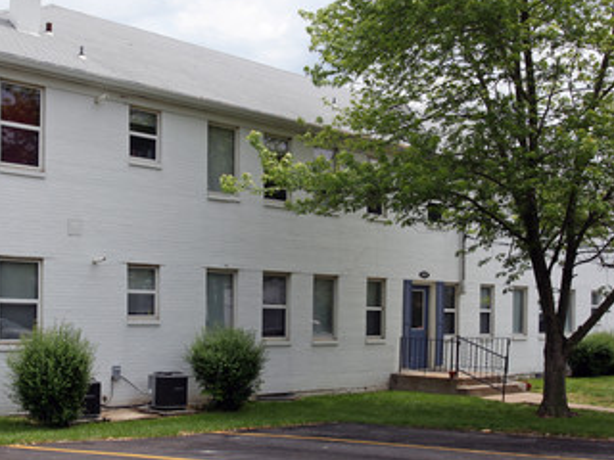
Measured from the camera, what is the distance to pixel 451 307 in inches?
939

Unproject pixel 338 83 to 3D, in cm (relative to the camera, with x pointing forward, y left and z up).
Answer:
(1607, -59, 287)

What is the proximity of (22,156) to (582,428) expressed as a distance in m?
11.1

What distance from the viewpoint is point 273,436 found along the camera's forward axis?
13.2 metres

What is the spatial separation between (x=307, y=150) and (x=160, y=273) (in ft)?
16.8

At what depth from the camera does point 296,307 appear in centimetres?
1921

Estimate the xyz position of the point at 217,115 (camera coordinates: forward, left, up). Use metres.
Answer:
(17.78, 1.98, 2.51)

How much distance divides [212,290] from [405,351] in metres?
6.56

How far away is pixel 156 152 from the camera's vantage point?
16.7 metres

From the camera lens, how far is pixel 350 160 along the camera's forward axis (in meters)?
15.1

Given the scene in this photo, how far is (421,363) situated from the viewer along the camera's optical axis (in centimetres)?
2236

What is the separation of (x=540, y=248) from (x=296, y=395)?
672 centimetres

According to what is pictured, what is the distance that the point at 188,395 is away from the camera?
16.6 meters

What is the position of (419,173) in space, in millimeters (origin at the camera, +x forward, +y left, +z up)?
(14021, -1869, 953)

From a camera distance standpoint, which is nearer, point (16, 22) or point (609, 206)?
point (609, 206)

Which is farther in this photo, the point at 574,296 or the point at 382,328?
the point at 574,296

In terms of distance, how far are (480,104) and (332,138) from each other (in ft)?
10.00

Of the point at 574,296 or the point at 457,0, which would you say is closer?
the point at 457,0

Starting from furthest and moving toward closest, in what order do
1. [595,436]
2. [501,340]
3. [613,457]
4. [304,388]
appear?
[501,340], [304,388], [595,436], [613,457]

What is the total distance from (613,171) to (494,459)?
4751 mm

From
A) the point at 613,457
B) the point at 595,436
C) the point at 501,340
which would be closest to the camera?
the point at 613,457

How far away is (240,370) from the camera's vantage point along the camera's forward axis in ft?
52.3

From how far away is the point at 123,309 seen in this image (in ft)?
51.8
